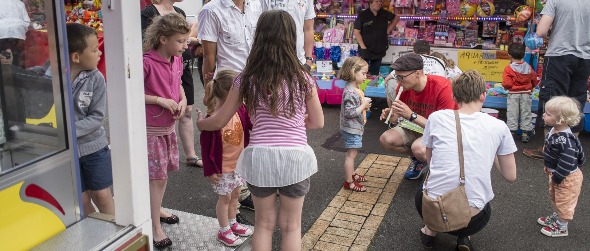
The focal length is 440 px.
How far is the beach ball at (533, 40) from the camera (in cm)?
628.1
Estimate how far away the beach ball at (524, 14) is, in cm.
648.0
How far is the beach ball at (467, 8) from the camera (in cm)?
715.6
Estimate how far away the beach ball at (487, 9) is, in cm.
701.6
